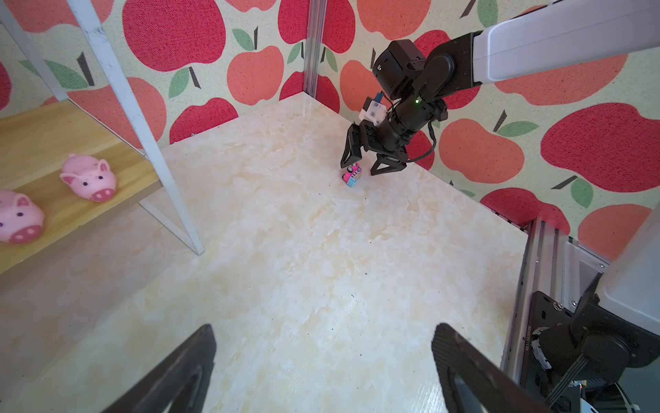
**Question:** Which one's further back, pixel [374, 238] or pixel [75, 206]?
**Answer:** pixel [374, 238]

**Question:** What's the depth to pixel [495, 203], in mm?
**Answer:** approximately 601 millimetres

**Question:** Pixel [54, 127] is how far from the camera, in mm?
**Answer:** approximately 268 millimetres

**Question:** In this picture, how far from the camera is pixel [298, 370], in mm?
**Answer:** approximately 300 millimetres

